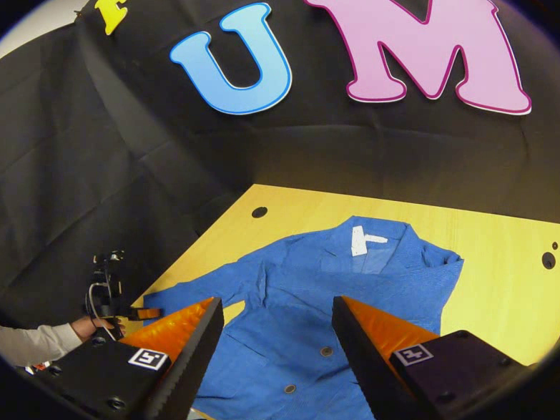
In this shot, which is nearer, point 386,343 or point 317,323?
point 386,343

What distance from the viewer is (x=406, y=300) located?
34.8 cm

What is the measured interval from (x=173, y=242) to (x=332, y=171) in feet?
2.77

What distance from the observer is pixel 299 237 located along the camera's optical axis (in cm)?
61.1

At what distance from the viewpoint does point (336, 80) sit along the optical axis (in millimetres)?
380

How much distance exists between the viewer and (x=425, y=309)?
31.4cm

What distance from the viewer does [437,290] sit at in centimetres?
33.3

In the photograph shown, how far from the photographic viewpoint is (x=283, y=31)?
12.61 inches

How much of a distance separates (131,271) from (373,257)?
1.04 meters

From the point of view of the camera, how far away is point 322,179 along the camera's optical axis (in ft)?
2.24

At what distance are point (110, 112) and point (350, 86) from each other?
886 millimetres

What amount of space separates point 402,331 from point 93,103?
1.11 metres

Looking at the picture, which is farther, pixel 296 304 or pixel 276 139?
pixel 276 139

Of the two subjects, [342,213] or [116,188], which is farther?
[116,188]

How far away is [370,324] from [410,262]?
392 mm

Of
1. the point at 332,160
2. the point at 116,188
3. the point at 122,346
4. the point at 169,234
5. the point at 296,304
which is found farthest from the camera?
the point at 169,234

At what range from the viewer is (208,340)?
100 mm

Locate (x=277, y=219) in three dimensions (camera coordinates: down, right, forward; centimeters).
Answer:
(3.3, -0.9, 70.5)

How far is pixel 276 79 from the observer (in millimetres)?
430

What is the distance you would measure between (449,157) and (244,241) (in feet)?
1.97

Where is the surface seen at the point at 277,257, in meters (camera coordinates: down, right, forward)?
(0.138, -0.005, 0.577)

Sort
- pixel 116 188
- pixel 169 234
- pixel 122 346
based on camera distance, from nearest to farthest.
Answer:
pixel 122 346 < pixel 116 188 < pixel 169 234

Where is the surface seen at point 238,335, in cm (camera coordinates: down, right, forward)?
(30.2, -8.4, 41.2)
